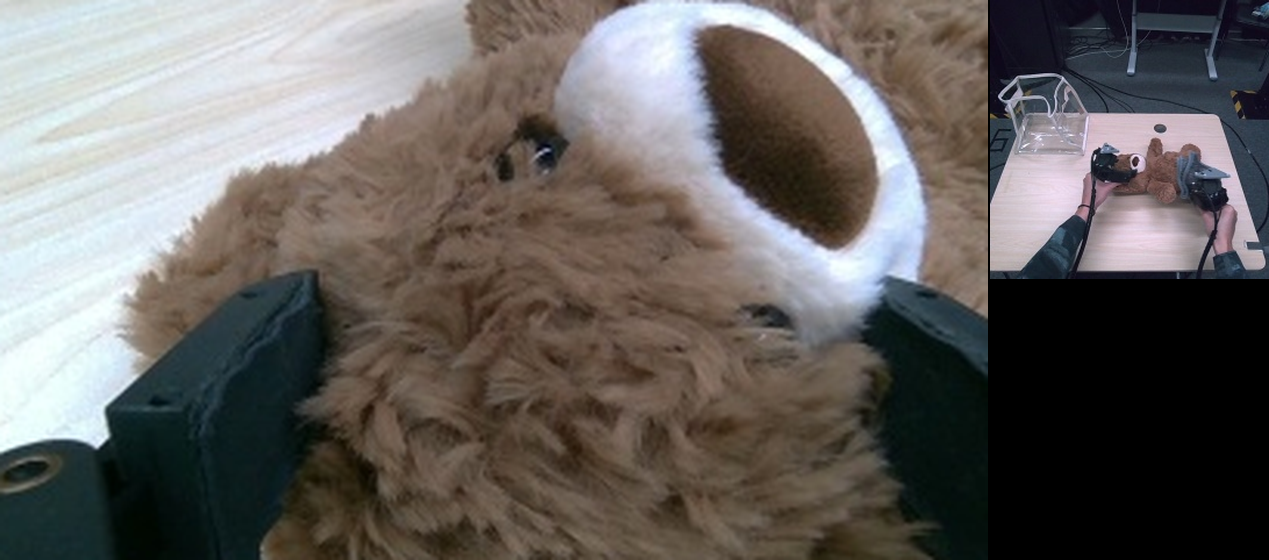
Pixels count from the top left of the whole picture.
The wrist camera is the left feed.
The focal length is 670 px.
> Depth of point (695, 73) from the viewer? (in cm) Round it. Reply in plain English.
Approximately 9 cm.
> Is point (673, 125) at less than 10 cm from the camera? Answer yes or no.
Yes.
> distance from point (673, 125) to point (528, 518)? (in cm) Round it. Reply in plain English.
Looks like 5 cm.
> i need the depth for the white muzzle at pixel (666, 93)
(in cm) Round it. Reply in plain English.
About 9 cm.
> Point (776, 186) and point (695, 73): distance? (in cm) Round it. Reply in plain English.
2 cm
